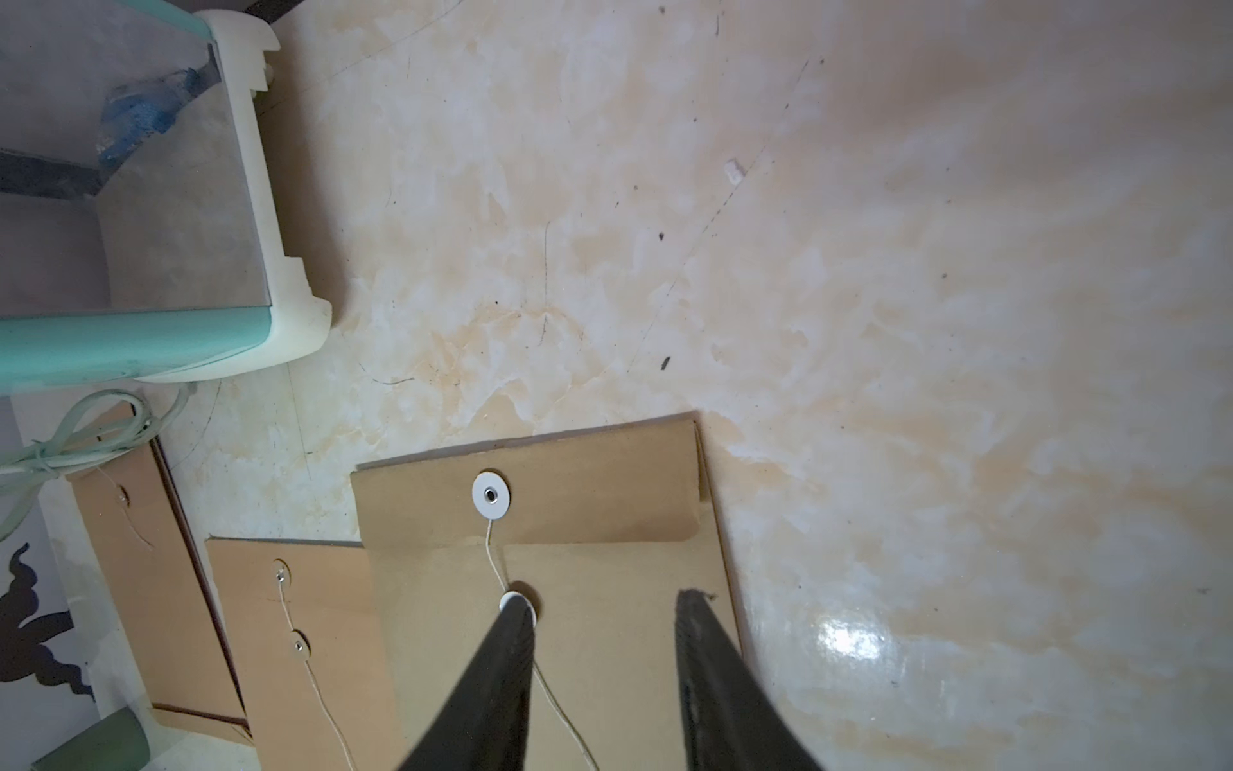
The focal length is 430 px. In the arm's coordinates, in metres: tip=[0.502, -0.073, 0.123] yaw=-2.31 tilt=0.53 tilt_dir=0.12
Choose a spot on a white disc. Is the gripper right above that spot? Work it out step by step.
White disc: pixel (490, 491)
Where the gripper would land: (699, 466)
Offset right in the image: about -0.115 m
Offset up in the image: about -0.031 m
Image right, in the arm's axes = (cos(yaw), sin(yaw)) = (cos(-2.31), sin(-2.31)) = (-0.674, -0.739)
Image up, in the arm's axes = (-sin(yaw), cos(yaw)) = (0.739, -0.674)
Move = offset right * image right + offset up * image up = -0.115 * (-0.674, -0.739) + (-0.031) * (0.739, -0.674) = (0.055, 0.106) m
Target = tip + move = (0.502, -0.073) + (0.055, 0.106) = (0.557, 0.033) m
Distance to move = sqrt(0.055^2 + 0.106^2) = 0.119 m
Lined up (within 0.02 m)? 0.119 >= 0.02, so no
